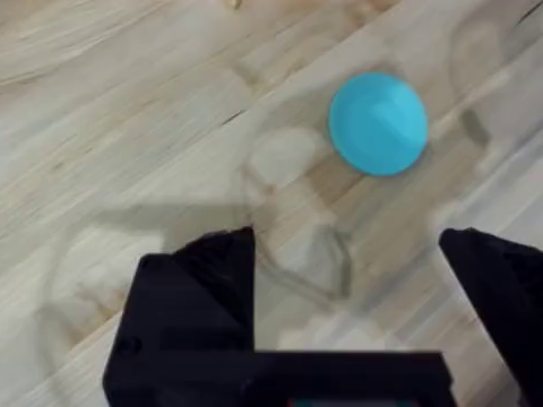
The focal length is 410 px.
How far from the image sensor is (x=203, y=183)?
16.23 inches

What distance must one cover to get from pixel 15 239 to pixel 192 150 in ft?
0.600

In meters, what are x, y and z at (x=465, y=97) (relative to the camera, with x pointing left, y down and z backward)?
(-0.227, -0.124, -0.493)

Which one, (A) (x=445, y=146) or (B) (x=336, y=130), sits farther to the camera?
(A) (x=445, y=146)

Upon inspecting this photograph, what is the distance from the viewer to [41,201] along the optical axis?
1.235 feet

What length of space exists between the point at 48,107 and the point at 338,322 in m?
0.358

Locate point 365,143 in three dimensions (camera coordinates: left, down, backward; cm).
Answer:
(-10.2, -6.5, -45.2)

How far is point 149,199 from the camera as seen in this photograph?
39.9 cm

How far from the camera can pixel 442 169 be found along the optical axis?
0.475 meters

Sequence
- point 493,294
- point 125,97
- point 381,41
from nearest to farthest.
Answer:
point 493,294, point 125,97, point 381,41

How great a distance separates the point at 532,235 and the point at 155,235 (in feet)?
1.398

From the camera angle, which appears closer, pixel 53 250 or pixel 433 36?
pixel 53 250

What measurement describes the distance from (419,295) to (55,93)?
0.425 m

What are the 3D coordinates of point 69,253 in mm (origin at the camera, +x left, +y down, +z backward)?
(188, 47, -376)

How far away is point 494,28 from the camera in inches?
20.25

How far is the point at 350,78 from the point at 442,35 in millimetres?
133

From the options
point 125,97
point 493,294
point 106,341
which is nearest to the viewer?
point 493,294

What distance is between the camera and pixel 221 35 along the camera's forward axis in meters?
0.437

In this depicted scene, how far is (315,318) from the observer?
420mm

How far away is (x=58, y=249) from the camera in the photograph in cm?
37.4

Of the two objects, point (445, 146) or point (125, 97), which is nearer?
point (125, 97)

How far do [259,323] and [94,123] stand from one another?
25.5cm

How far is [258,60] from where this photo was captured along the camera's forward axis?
44.2 cm
